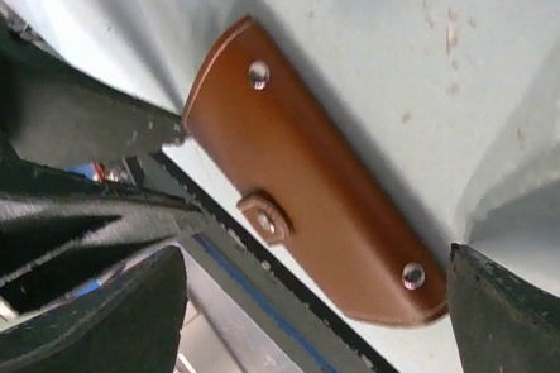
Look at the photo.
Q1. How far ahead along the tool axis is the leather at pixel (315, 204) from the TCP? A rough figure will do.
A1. 2 cm

